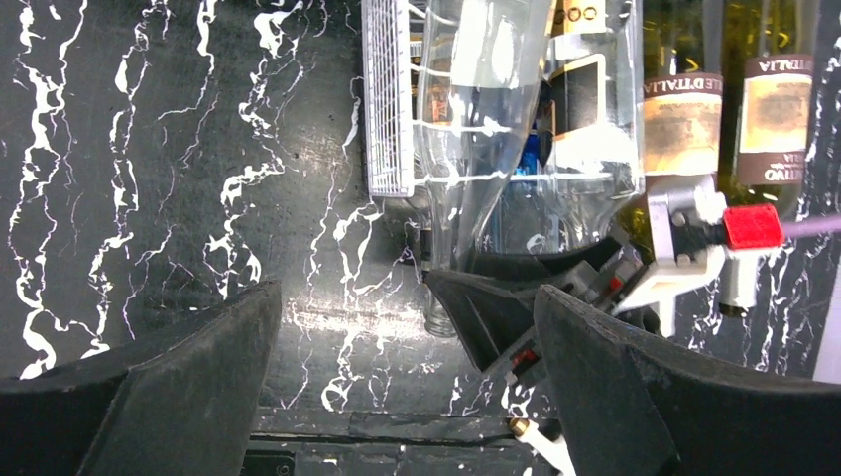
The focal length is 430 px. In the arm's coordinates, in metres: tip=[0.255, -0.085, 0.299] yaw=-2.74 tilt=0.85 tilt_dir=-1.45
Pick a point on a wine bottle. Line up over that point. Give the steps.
Wine bottle: at (772, 25)
Where the gripper would land: (322, 241)
Gap right in the image ≈ 0.335 m
Gap up in the image ≈ 0.176 m
Image right, in the arm's axes = (cos(yaw), sin(yaw)) = (cos(-2.74), sin(-2.74)) = (-0.920, -0.391)
Image up, in the arm's axes = (-sin(yaw), cos(yaw)) = (0.391, -0.920)
Move = gap right × image right + gap up × image up = 0.335 × (-0.920, -0.391) + 0.176 × (0.391, -0.920) = (-0.239, -0.293) m
New position = tip + move = (0.255, -0.085) + (-0.239, -0.293) = (0.016, -0.378) m
Length of the move = √((-0.239)² + (-0.293)²) = 0.378 m
Lined up to begin with (within 0.02 m)? 0.378 ≥ 0.02, so no
